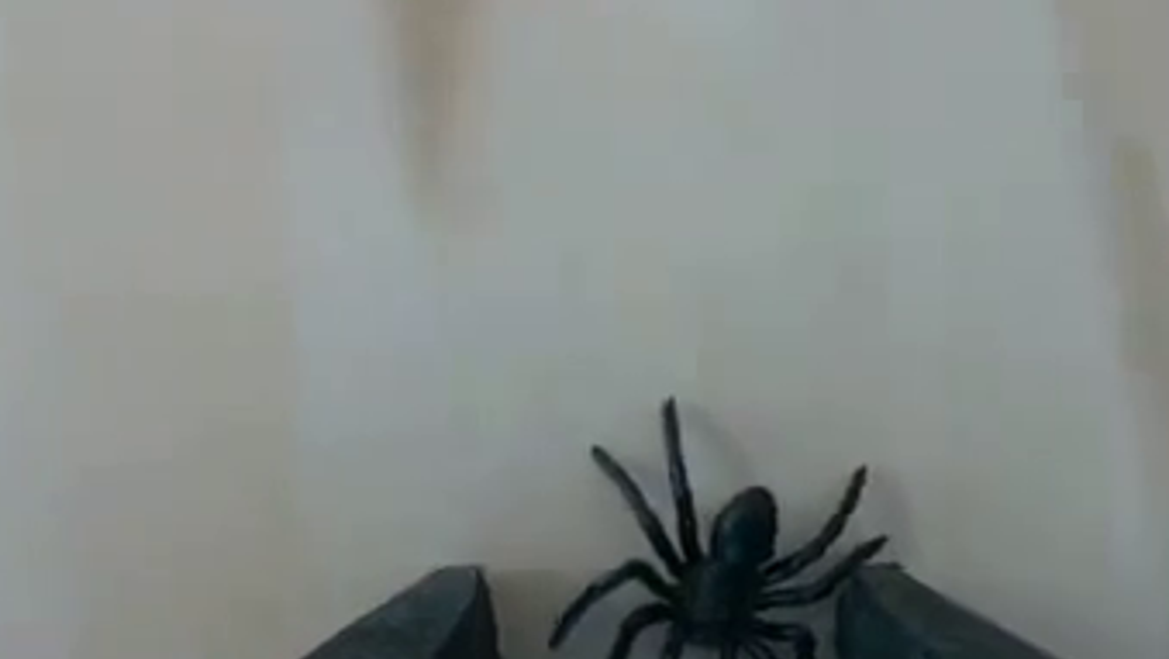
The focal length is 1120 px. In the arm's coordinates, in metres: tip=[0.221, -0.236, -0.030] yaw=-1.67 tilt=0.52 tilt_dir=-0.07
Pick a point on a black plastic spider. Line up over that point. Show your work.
Black plastic spider: at (722, 588)
Going straight down, the gripper lands at: (669, 622)
Error right in the picture ~ 0.004 m
Error up in the picture ~ 0.002 m
Picture right, in the arm's axes = (cos(yaw), sin(yaw)) = (cos(-1.67), sin(-1.67)) = (-0.099, -0.995)
Picture up, in the arm's axes = (-sin(yaw), cos(yaw)) = (0.995, -0.099)
Move = error right * picture right + error up * picture up = 0.004 * (-0.099, -0.995) + 0.002 * (0.995, -0.099) = (0.002, -0.004) m
New position = tip + move = (0.221, -0.236) + (0.002, -0.004) = (0.223, -0.240) m
Distance to move = sqrt(0.002**2 + (-0.004)**2) = 0.004 m
Lined up already (within 0.02 m)? 0.004 < 0.02, so yes
